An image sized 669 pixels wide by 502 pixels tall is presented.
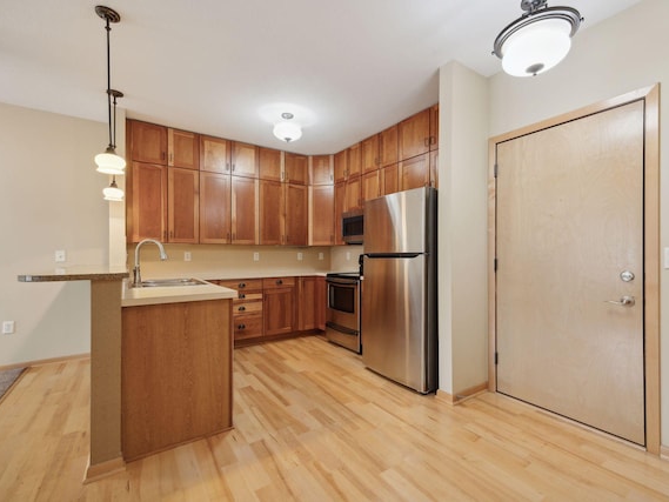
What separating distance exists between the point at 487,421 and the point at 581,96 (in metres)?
2.26

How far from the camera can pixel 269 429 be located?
1.99 m

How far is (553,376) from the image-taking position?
6.90 feet

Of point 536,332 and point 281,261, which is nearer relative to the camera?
point 536,332

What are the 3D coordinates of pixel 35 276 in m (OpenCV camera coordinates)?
(-1.21, 0.11, 1.27)

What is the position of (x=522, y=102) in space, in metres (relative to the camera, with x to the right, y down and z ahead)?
(1.44, -1.13, 2.28)

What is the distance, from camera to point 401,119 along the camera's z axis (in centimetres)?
330

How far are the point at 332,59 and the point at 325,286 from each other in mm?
2800

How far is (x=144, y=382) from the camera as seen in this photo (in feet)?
5.64

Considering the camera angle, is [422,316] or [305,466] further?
[422,316]

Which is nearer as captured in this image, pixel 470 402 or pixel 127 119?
pixel 470 402

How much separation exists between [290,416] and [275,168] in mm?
3213

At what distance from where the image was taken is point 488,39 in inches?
80.2

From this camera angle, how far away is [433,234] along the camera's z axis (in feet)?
8.18

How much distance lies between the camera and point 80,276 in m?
1.37

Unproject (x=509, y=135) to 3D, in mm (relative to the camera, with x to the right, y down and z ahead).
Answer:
(1383, -907, 2348)

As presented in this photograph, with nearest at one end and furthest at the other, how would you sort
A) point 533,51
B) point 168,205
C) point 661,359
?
point 533,51 < point 661,359 < point 168,205

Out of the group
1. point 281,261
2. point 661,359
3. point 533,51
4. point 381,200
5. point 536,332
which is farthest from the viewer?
point 281,261

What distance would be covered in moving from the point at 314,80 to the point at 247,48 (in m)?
0.60

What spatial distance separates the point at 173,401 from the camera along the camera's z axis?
1.80m

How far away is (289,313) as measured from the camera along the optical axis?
162 inches

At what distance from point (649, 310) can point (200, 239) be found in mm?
4060

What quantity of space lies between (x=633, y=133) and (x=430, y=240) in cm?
136
